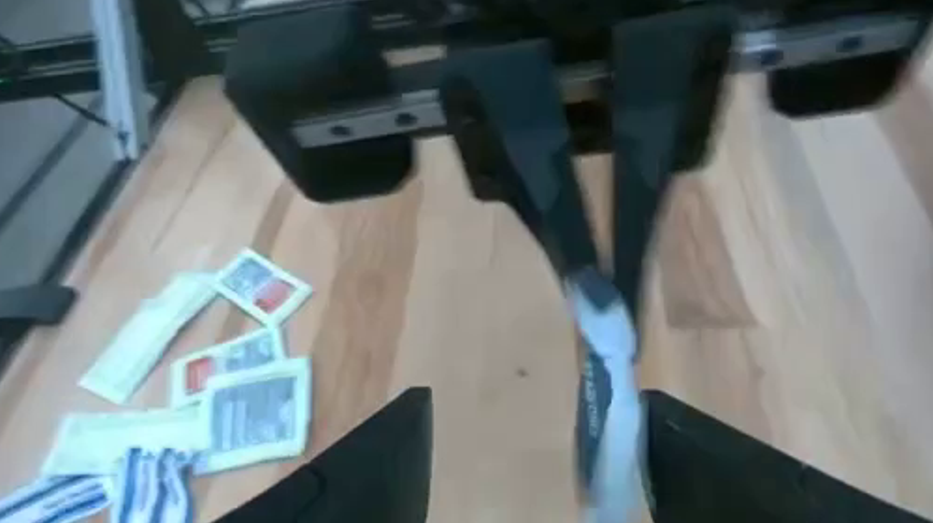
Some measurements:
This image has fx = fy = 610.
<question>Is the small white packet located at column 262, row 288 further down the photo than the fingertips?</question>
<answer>No.</answer>
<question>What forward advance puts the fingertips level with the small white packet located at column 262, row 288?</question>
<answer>22.5 cm.</answer>
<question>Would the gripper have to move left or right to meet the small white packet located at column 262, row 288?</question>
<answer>Left.</answer>
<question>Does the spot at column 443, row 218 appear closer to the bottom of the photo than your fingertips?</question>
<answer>No.</answer>
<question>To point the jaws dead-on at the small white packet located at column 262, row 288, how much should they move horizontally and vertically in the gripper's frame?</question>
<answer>Left 13.2 cm / down 5.4 cm.</answer>
